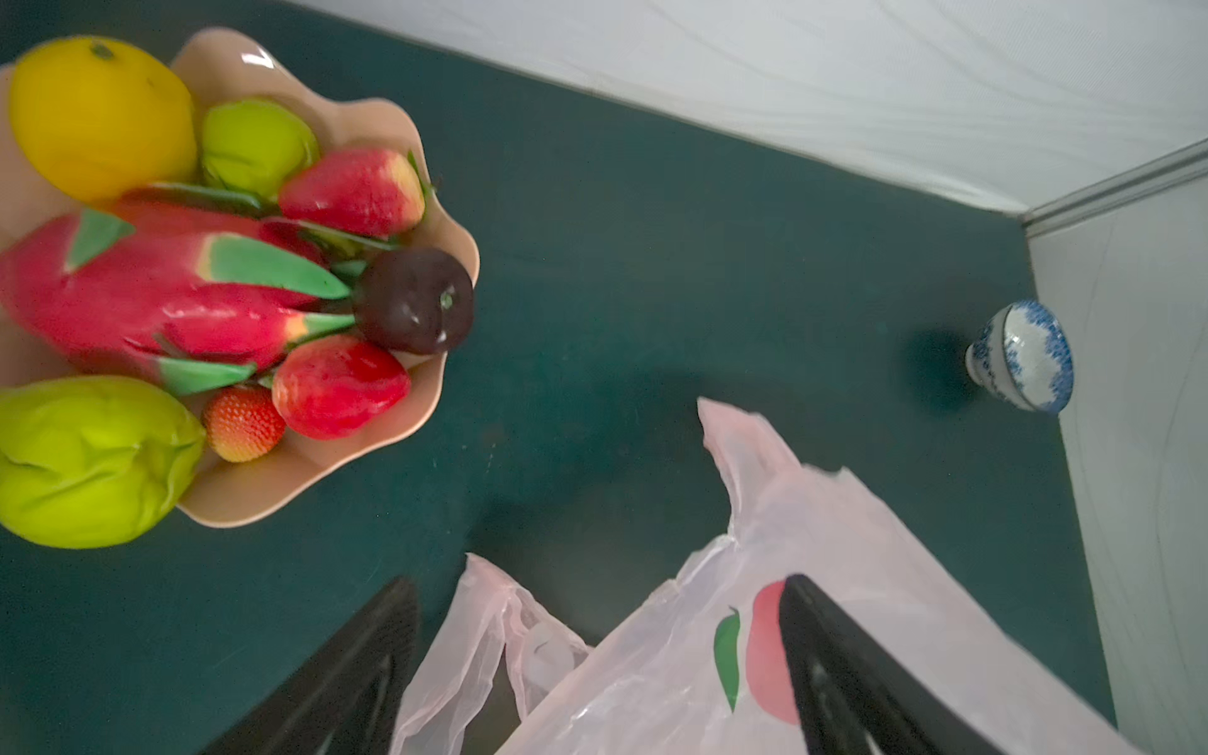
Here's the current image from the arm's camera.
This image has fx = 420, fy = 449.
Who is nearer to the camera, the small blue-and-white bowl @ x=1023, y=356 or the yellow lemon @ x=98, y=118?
yellow lemon

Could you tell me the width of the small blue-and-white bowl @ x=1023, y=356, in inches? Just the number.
4.7

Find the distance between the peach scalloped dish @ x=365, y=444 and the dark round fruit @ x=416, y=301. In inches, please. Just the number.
3.3

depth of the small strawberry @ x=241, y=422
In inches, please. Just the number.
8.6

